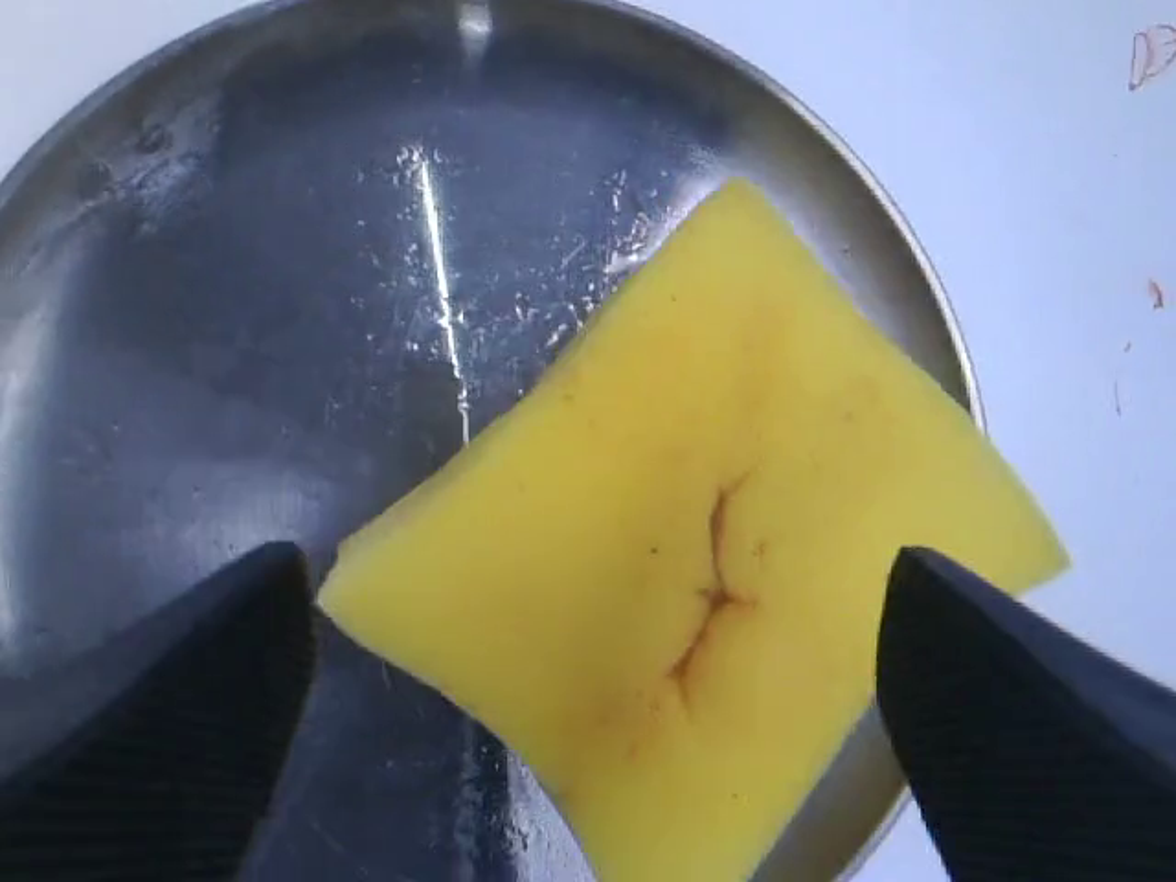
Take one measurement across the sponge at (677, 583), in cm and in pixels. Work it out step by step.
Actual size ≈ 11.3 cm
Opposite edges: (508, 745), (912, 362)
Apparent size = √((912 - 508)² + (745 - 362)²) = 557 px
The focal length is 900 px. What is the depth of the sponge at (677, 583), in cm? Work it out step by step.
Distance from the camera = focal length · actual size / apparent size = 900 · 11.3 / 557 = 18.3 cm
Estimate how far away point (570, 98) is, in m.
0.240
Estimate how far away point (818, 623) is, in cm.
18.4
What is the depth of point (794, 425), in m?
0.185
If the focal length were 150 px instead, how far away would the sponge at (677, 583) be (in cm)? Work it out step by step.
Distance from the camera = focal length · actual size / apparent size = 150 · 11.3 / 557 = 3.0 cm
